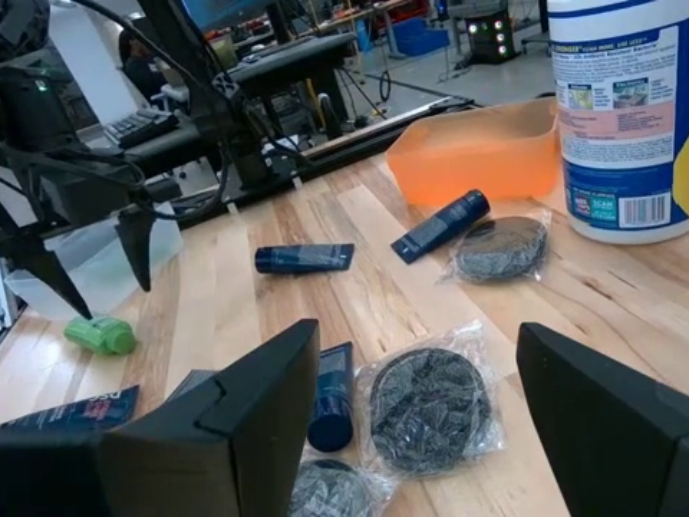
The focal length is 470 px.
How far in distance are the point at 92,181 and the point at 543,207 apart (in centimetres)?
40.3

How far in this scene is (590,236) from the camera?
1.254ft

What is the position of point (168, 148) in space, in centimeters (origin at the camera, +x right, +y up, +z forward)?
(-41.7, 26.2, 114.4)

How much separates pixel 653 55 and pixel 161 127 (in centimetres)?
117.1

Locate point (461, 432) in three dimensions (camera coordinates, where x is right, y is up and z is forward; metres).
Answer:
(0.067, -0.100, 0.262)

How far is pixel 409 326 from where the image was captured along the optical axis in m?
0.370

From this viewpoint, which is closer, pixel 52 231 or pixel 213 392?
pixel 213 392

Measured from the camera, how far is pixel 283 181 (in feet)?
2.445

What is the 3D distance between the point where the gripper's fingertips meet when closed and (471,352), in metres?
0.233

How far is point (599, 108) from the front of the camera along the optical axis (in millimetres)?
318

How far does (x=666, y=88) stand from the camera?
0.293m

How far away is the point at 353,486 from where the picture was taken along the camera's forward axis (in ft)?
0.846

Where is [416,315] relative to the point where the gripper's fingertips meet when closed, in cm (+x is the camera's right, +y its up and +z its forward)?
(4.2, -2.7, 27.1)

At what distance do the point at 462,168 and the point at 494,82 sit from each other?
3.654 m

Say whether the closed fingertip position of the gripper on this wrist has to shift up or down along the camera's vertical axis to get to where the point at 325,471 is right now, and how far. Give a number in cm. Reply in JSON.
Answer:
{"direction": "down", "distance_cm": 10.4}

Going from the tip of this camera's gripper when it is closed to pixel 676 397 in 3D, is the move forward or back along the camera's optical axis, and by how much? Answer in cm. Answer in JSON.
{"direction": "back", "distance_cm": 4.2}

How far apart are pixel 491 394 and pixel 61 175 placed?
356mm

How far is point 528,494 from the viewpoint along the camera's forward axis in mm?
228

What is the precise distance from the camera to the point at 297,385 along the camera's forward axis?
0.288 feet

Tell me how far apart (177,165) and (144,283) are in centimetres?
76.7

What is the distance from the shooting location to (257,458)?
6.9 centimetres

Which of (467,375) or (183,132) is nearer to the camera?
(467,375)

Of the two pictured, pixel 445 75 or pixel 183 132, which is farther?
pixel 445 75

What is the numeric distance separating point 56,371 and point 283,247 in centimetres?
26.1

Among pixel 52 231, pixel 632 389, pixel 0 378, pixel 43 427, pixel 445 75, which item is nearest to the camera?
pixel 632 389

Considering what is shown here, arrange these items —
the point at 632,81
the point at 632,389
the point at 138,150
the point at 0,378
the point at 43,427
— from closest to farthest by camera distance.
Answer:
the point at 632,389, the point at 632,81, the point at 43,427, the point at 0,378, the point at 138,150

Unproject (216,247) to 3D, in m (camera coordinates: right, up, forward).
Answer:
(-0.171, 0.014, 0.641)
